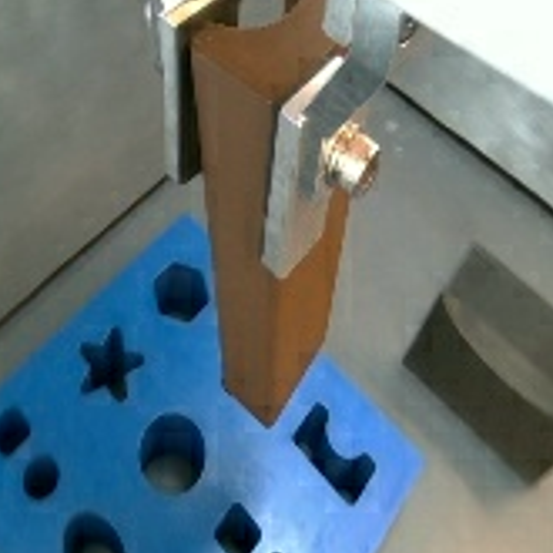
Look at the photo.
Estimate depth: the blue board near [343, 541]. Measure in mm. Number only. 328
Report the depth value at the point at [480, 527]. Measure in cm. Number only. 40.4
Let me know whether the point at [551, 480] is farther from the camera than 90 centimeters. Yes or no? No.
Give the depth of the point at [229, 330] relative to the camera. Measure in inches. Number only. 8.2
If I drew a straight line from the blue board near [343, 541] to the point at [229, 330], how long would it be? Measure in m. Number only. 0.171
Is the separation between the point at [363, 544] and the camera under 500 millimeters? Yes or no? Yes.
